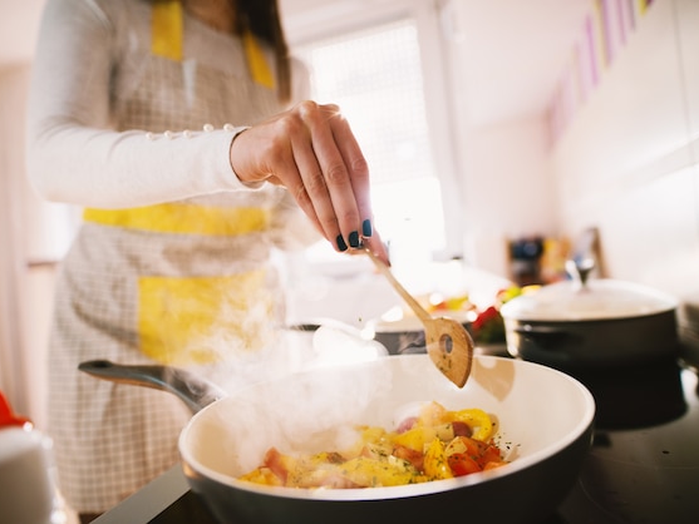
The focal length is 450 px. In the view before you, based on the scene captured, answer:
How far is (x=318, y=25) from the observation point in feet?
8.56

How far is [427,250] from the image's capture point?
252cm

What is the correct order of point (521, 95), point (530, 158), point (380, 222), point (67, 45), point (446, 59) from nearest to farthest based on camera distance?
point (67, 45), point (380, 222), point (446, 59), point (521, 95), point (530, 158)

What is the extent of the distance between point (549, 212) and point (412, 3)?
2.19 meters

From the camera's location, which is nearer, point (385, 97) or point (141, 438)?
point (141, 438)

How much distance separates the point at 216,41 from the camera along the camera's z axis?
1.10 m

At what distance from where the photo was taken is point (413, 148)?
2556mm

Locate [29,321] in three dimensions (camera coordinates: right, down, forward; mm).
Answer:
(-2223, 415, 3204)

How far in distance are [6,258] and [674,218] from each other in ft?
12.8

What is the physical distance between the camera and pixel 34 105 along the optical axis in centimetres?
75

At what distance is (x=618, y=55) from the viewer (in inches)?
54.0

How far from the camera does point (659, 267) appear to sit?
3.66 ft

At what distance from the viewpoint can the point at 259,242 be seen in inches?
43.5

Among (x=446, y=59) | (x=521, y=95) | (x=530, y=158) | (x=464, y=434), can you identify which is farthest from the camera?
(x=530, y=158)

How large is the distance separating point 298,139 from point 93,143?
13.5 inches

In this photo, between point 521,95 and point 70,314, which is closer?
point 70,314

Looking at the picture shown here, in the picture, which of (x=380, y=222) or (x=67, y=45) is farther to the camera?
(x=380, y=222)

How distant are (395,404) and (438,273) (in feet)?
5.89

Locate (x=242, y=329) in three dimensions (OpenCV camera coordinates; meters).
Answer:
(-0.23, 0.15, 0.98)

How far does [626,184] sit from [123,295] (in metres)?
1.42

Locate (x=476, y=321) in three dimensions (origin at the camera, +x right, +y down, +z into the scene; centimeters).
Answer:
(33, 16, 117)

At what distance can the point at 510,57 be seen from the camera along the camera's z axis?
94.7 inches

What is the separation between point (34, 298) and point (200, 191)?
130 inches
